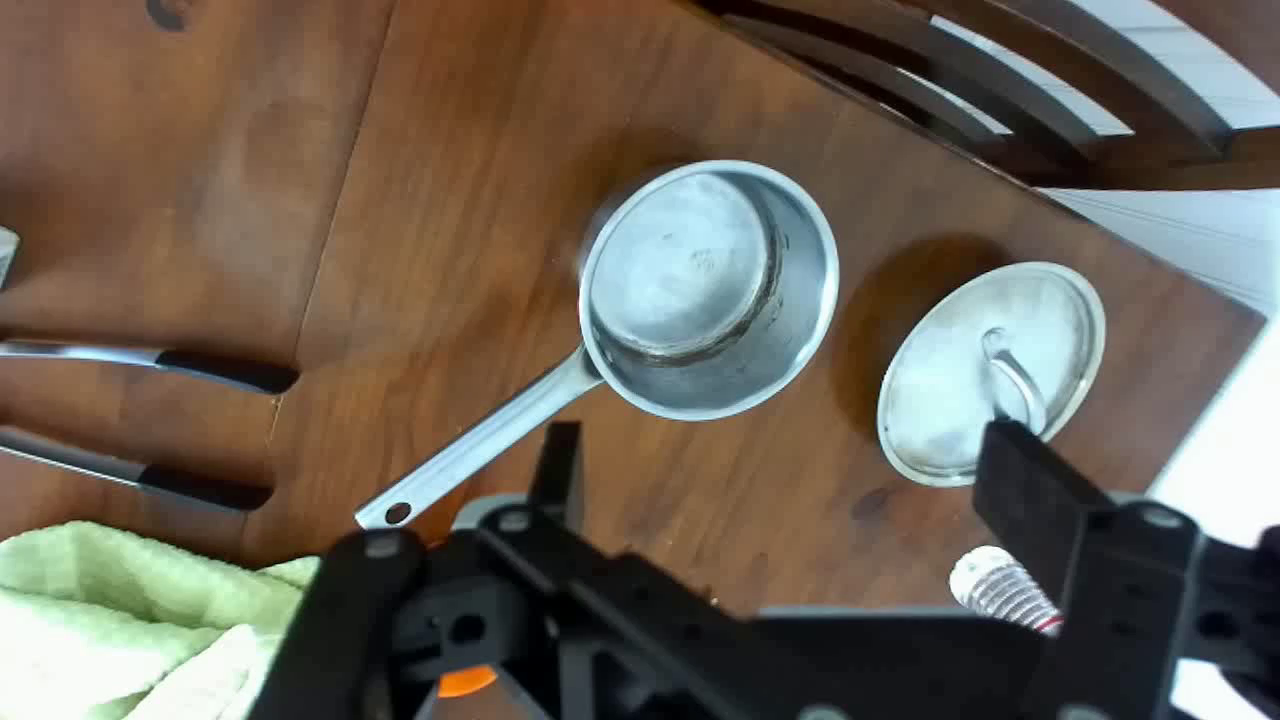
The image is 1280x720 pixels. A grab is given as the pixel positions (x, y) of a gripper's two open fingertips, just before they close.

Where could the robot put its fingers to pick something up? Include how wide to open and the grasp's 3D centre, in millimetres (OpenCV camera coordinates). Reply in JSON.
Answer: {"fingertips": [[603, 391], [666, 323]], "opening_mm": 57, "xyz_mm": [-5, -3, 446]}

